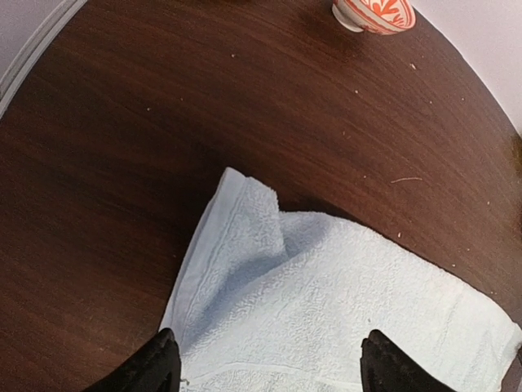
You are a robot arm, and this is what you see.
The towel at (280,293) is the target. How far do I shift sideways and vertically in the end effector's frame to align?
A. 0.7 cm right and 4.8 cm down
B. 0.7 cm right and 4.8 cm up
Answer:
A. 0.7 cm right and 4.8 cm down
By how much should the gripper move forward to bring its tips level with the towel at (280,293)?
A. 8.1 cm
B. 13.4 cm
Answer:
A. 8.1 cm
